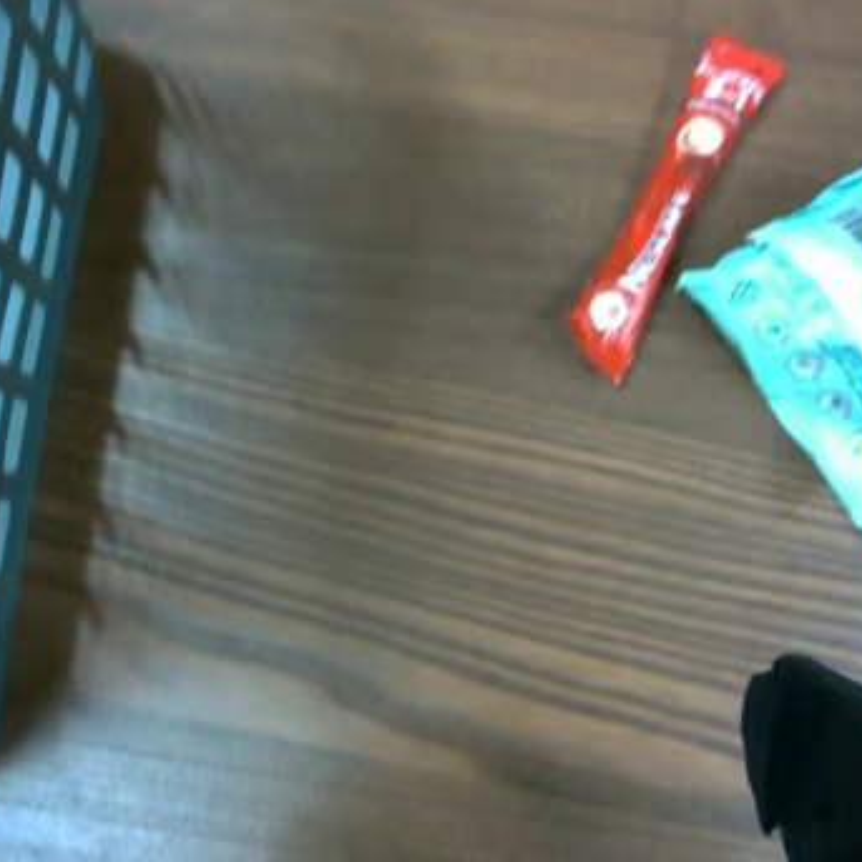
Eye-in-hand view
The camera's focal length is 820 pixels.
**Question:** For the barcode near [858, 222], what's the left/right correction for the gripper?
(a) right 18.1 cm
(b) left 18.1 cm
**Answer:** a

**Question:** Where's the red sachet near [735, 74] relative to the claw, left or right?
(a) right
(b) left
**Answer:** a

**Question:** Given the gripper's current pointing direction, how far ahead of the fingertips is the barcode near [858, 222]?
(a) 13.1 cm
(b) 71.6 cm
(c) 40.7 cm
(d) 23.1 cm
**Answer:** d

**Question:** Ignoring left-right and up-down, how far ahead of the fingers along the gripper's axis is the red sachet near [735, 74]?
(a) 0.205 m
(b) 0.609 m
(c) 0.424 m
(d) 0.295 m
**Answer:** d

